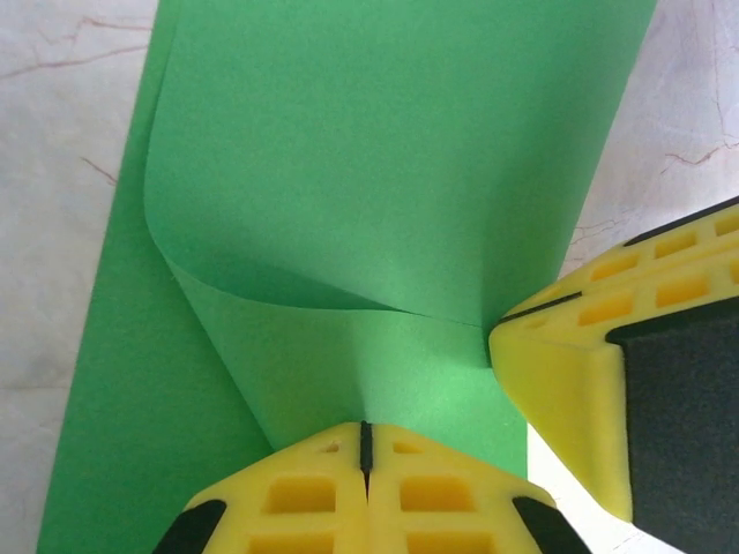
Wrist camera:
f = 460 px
Along the gripper's pointing direction, the sheet at (381, 173) lies ahead of the fingertips by 1.5 cm.
Relative to where the gripper currently aims, the sheet at (381, 173) lies 0.3 cm to the right and 5.3 cm up.
